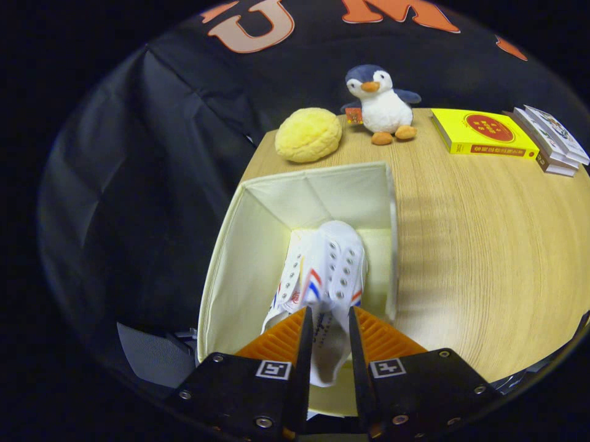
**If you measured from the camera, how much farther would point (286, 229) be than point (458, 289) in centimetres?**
15.2

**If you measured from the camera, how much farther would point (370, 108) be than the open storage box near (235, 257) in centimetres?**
10.4

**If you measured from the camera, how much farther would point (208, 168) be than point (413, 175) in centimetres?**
51.7

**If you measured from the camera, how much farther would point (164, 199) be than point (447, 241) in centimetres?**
52.0

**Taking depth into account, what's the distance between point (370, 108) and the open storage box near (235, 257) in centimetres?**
43.7

